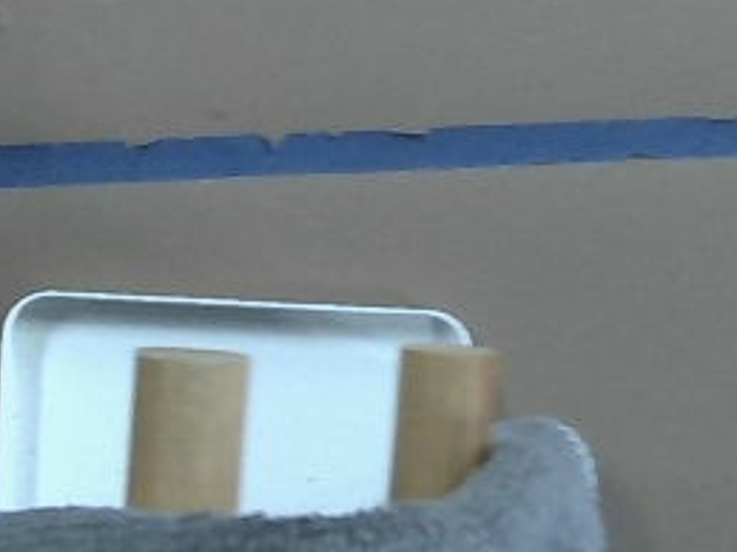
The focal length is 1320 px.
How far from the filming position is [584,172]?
12.60 inches

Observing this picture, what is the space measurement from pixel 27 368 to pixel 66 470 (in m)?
0.025

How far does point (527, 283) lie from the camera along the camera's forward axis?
31.8 centimetres

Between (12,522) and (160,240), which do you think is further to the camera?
(160,240)

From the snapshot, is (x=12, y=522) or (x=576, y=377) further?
(x=576, y=377)

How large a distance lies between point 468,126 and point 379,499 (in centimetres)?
9.0

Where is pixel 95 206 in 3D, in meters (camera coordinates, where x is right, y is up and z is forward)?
(-0.063, 0.016, 0.299)

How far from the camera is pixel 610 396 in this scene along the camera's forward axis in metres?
0.322

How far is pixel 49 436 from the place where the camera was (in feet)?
0.975

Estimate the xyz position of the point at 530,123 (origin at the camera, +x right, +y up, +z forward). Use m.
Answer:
(0.038, 0.036, 0.318)

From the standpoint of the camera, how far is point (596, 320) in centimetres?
32.1

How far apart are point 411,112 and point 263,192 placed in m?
0.039

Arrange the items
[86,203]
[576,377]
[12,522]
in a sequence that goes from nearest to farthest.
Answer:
[12,522], [86,203], [576,377]

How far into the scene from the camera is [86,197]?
299 millimetres

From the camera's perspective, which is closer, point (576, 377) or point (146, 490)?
point (146, 490)

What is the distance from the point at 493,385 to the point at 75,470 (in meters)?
0.130

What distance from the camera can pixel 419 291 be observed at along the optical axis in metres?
0.313

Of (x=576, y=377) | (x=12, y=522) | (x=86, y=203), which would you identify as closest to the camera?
(x=12, y=522)

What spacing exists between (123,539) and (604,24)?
205 mm

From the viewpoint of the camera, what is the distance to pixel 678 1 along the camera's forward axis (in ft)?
1.062

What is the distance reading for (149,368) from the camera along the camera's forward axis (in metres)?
0.177

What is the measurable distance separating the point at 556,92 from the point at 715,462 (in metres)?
0.097

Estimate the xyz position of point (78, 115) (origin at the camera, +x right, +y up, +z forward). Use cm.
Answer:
(-6.6, 3.7, 29.9)
